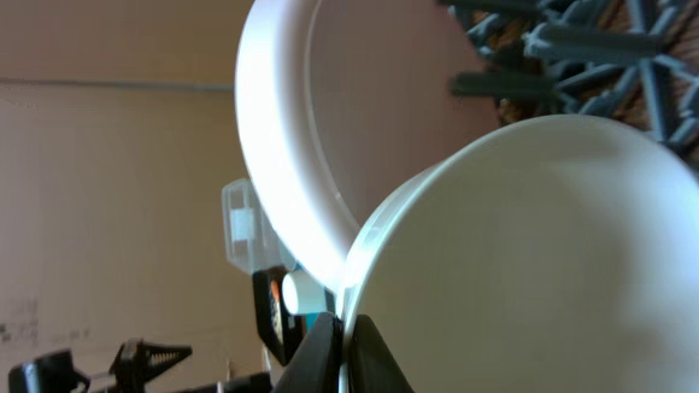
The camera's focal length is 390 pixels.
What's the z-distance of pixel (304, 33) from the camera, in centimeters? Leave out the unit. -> 14.0
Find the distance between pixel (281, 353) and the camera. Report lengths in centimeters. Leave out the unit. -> 85.8
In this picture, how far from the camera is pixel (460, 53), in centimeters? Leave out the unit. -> 21.7
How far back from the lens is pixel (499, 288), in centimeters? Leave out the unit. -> 14.0
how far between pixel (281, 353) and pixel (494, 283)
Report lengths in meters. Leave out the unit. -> 0.810
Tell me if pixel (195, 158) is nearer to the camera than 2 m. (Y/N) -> Y
